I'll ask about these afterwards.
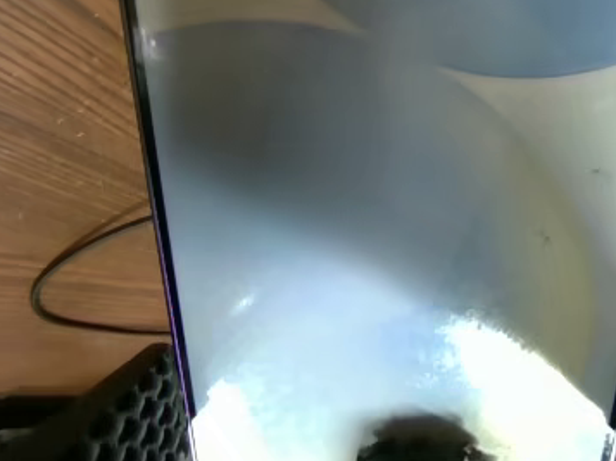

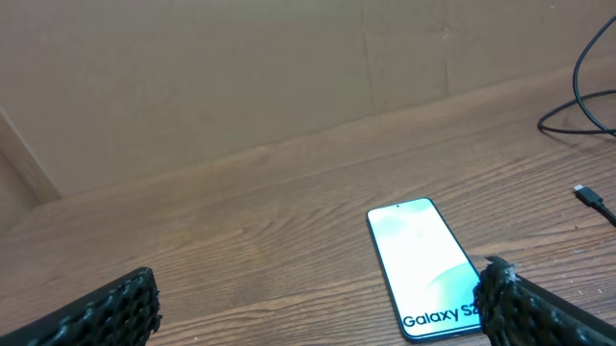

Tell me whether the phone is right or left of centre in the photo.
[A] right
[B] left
[A] right
